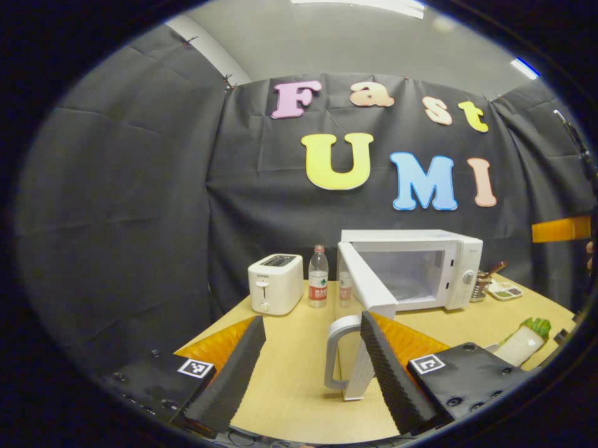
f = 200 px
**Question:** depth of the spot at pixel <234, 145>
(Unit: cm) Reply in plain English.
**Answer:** Measured from the camera, the spot at pixel <234, 145> is 95.5cm away.

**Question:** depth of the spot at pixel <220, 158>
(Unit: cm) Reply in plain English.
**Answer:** Measured from the camera, the spot at pixel <220, 158> is 96.1cm away.

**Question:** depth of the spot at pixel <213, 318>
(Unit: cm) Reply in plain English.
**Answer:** Measured from the camera, the spot at pixel <213, 318> is 90.8cm away.

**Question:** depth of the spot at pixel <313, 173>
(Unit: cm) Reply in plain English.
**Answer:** Measured from the camera, the spot at pixel <313, 173> is 91.0cm away.

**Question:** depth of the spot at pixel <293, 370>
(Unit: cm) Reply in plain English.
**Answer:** Measured from the camera, the spot at pixel <293, 370> is 31.8cm away.

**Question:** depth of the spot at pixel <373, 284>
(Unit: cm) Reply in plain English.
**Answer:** Measured from the camera, the spot at pixel <373, 284> is 22.2cm away.

